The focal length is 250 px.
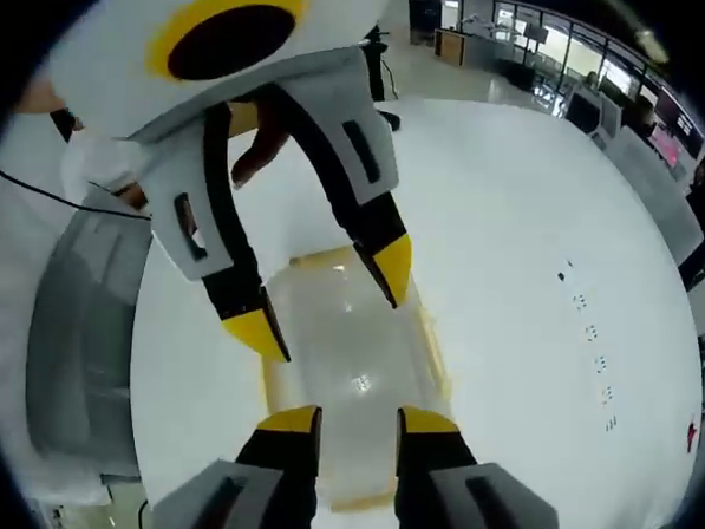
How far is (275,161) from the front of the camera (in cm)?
39.4

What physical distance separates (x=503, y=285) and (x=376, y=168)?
0.700ft

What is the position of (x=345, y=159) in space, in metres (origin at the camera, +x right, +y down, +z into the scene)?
(-0.003, -0.042, 0.093)

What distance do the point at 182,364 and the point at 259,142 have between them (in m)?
0.258

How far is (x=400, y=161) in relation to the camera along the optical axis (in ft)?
1.162

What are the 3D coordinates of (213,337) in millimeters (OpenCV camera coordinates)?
(-157, 78, 238)

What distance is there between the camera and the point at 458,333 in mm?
214

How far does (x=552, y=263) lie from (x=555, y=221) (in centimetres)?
8.8

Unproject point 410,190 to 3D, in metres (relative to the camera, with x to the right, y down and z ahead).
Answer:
(0.077, -0.100, 0.317)

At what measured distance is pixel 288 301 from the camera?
0.251 m

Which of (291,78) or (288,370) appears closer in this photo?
(291,78)

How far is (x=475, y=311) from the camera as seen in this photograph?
0.733 ft

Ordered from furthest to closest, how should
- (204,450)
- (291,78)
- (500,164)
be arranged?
(500,164) > (204,450) > (291,78)

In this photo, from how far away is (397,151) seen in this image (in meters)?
0.369

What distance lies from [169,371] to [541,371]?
1.368 feet

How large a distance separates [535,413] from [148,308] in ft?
1.634

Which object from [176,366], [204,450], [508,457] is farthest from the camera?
[176,366]

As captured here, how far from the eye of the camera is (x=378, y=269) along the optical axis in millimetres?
123

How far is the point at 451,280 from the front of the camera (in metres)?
0.244

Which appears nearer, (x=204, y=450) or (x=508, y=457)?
(x=508, y=457)

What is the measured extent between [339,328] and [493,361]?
153mm

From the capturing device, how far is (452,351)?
0.677 feet
